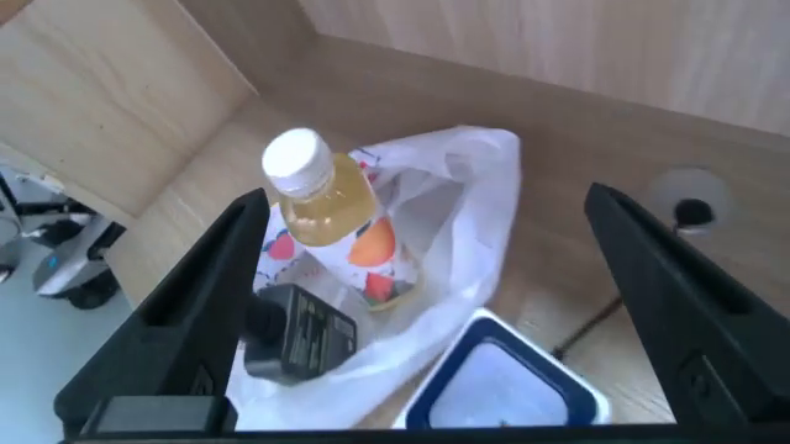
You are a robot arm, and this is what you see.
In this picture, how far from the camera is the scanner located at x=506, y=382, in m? Depth: 0.237 m.
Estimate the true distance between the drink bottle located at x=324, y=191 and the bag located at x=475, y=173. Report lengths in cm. Close to 15.3 cm.
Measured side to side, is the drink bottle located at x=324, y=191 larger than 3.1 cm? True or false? True.
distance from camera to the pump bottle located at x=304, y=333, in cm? Its depth is about 28.6 cm.
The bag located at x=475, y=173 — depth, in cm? Its depth is about 35.1 cm.
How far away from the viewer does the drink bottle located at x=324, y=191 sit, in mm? Depth: 251 mm.
